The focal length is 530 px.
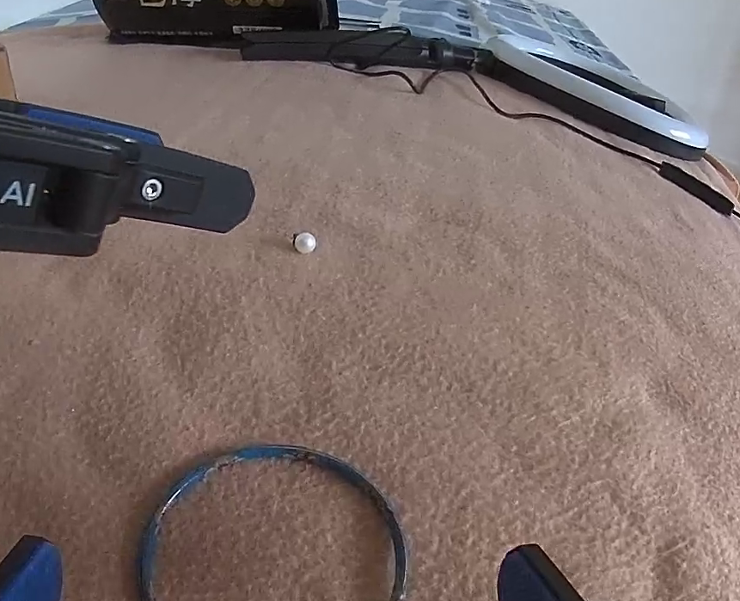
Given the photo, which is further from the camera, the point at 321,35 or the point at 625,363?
the point at 321,35

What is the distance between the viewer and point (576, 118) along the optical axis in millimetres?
423

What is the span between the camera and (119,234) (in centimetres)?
21.2

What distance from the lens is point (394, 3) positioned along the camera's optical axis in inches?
32.08

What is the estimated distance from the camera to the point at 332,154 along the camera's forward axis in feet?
0.946

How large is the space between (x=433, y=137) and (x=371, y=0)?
627mm

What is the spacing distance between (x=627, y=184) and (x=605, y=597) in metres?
0.295

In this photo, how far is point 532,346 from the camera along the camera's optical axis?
0.643 feet

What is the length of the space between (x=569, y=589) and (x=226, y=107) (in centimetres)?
33.2

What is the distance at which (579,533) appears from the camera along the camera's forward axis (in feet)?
0.465

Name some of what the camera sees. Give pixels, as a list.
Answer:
- blue bangle [272,568]
- ring light [598,91]

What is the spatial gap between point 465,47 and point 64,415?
1.525 feet

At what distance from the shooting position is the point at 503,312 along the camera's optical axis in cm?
20.7

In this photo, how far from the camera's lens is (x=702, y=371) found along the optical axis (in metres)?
0.207

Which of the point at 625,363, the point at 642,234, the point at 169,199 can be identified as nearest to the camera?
the point at 169,199

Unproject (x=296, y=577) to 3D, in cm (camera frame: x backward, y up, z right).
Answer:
(-12.0, -7.0, -1.7)

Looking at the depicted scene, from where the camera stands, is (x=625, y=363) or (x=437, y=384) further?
(x=625, y=363)

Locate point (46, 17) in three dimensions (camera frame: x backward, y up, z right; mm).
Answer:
(-676, 506, -501)
